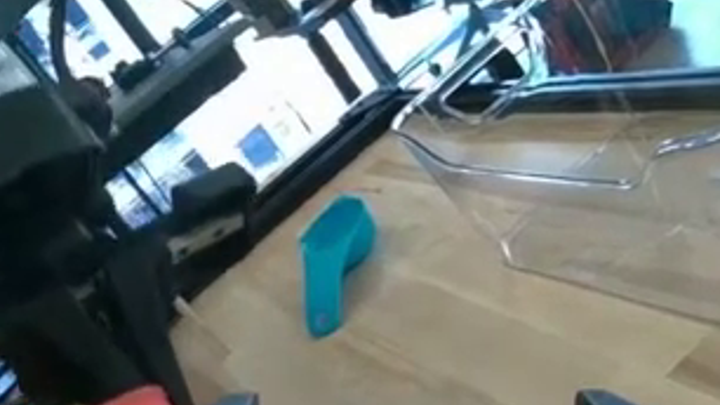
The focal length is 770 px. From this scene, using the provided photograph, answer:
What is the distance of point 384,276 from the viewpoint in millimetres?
551

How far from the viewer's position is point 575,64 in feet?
1.91

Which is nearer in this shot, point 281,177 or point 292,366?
point 292,366

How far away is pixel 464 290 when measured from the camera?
0.47 metres

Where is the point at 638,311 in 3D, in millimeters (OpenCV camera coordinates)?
(134, 53, 364)

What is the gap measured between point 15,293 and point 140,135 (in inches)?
38.84

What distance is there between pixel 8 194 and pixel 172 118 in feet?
3.33

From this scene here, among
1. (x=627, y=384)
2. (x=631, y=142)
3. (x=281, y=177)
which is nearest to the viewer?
(x=627, y=384)

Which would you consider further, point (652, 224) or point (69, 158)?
point (652, 224)

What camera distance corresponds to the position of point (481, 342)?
1.366 ft

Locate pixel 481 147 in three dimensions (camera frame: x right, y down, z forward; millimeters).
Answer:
(100, -44, 642)

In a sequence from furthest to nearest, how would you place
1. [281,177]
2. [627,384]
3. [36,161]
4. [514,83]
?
1. [281,177]
2. [514,83]
3. [627,384]
4. [36,161]

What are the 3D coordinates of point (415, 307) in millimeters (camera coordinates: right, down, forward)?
(36, 68, 489)

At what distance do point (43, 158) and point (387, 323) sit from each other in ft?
0.89

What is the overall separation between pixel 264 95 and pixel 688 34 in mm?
2785

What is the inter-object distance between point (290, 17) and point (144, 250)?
2.77 metres

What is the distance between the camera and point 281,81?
10.583 feet

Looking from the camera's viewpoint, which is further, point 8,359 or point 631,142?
point 631,142

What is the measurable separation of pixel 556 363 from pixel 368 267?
236 millimetres

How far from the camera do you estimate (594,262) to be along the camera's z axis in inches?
16.45

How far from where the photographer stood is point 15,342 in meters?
0.28

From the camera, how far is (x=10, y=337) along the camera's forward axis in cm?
28.1

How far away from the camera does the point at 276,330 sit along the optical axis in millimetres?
582
